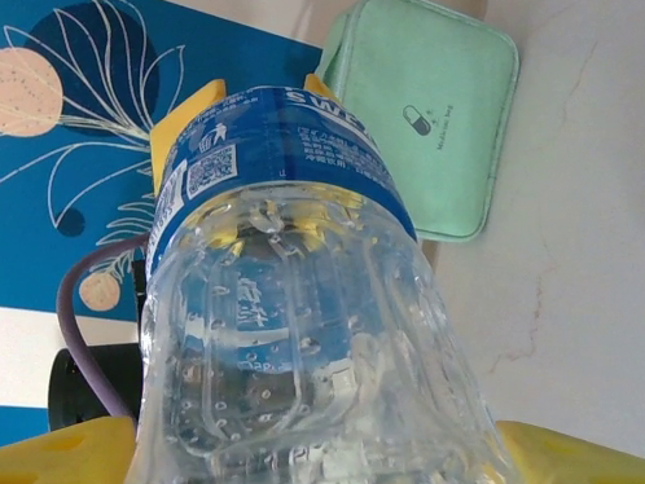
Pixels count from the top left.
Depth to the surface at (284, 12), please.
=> 69.7 centimeters
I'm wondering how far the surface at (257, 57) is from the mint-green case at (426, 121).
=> 25.5 centimeters
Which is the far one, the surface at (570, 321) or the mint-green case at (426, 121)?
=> The mint-green case at (426, 121)
